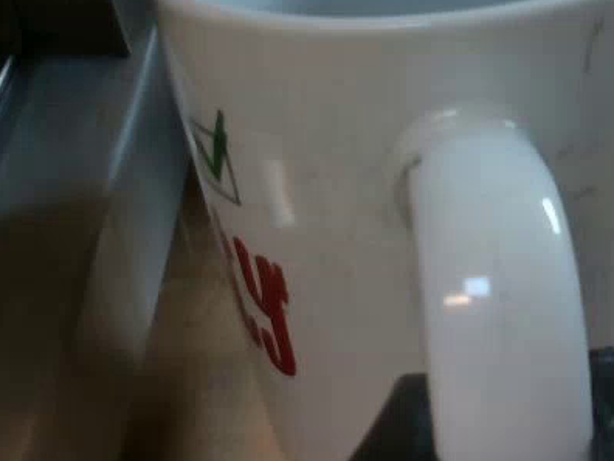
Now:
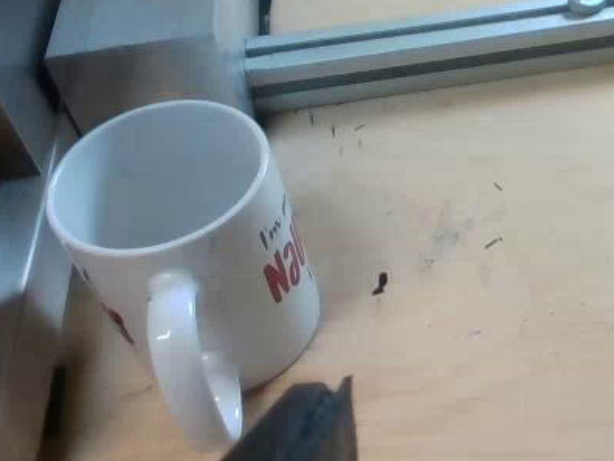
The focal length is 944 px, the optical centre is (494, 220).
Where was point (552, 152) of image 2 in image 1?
out of view
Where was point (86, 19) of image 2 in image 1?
out of view
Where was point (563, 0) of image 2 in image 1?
out of view
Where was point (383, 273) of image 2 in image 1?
out of view
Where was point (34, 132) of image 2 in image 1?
out of view
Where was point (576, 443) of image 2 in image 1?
out of view
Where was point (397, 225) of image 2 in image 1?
out of view
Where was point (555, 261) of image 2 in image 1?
out of view
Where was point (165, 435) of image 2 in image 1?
out of view
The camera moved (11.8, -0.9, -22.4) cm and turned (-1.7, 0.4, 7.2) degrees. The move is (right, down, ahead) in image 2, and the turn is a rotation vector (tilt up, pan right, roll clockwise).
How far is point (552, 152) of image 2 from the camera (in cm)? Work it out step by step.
In image 1: out of view, so can't triangulate
Estimated depth ~ 48.3 cm
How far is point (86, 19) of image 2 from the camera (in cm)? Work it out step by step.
In image 1: out of view, so can't triangulate
Estimated depth ~ 44.7 cm
